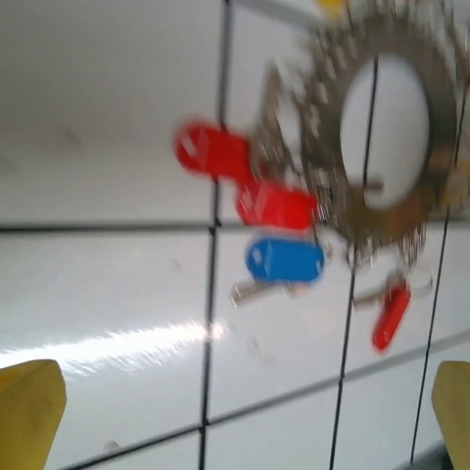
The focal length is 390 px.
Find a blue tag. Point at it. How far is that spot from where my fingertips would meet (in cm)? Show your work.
Where the fingertips would meet: at (248, 378), depth ≈ 9.4 cm
Blue tag: at (276, 259), depth ≈ 19.6 cm
Forward = object depth - fingertip depth = 19.6 - 9.4 = 10.2 cm
Right of the fingertips ≈ 1.6 cm
Down from the fingertips ≈ -2.3 cm
Distance = sqrt(forward^2 + right^2 + down^2) = sqrt(10.2^2 + 1.6^2 + (-2.3)^2) = 10.6 cm
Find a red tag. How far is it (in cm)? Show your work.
Position in the image: (398, 301)
Opposite edges: (375, 347), (405, 286)
Span in the image = sqrt((405 - 375)^2 + (347 - 286)^2) = 68 px
True span ≈ 4.6 cm
Depth = focal length * true span / span in the image = 390 * 4.6 / 68 = 26.4 cm
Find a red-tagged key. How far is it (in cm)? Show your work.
Position in the image: (265, 203)
Opposite edges: (273, 226), (278, 183)
Span in the image = sqrt((278 - 273)^2 + (226 - 183)^2) = 43 px
True span ≈ 2.1 cm
Depth = focal length * true span / span in the image = 390 * 2.1 / 43 = 19.0 cm
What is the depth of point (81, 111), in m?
0.138
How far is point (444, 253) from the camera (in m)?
0.293
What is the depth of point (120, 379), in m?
0.163
